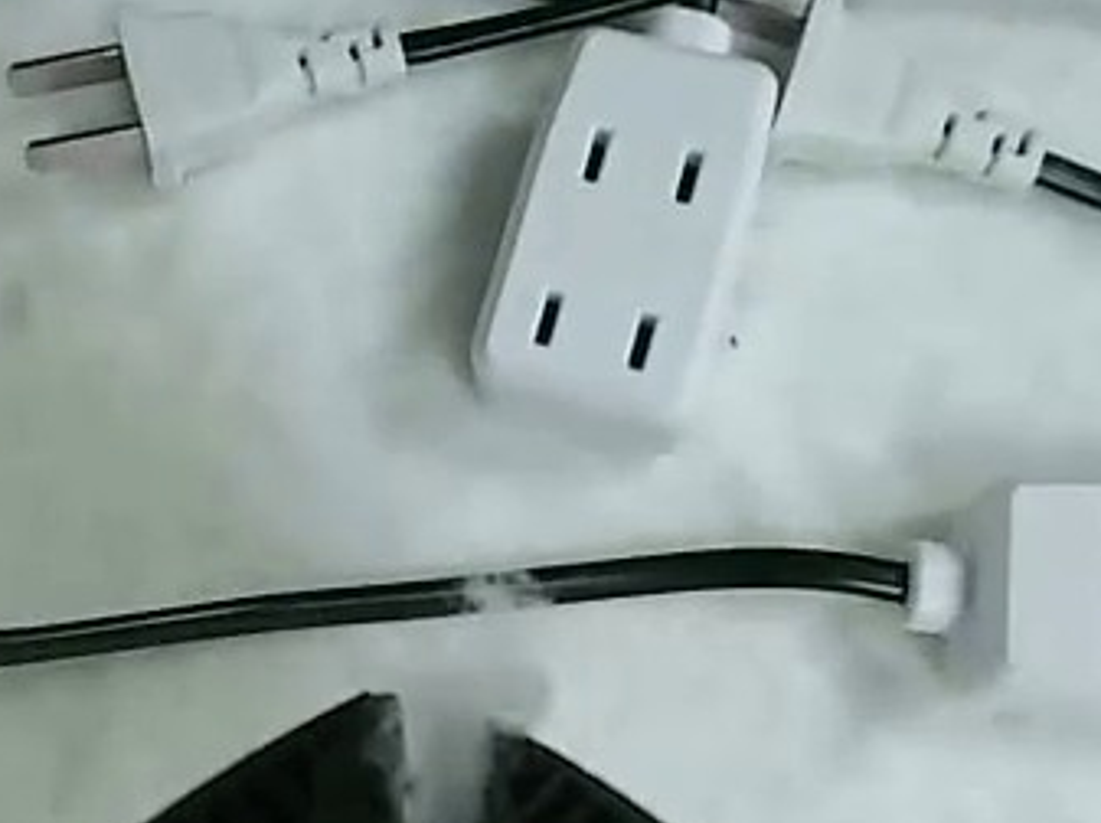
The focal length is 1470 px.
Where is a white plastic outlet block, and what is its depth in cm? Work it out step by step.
Position in the image: (622, 226)
Edge pixels: (577, 410), (677, 44)
Size in pixels = sqrt((677 - 577)^2 + (410 - 44)^2) = 379 px
True size ≈ 4.9 cm
Depth = focal length * true size / size in pixels = 1470 * 4.9 / 379 = 19.0 cm
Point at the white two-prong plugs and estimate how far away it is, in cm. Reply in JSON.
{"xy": [197, 93], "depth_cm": 20.0}
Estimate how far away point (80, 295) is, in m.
0.20
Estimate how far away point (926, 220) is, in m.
0.21
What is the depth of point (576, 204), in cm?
18.3
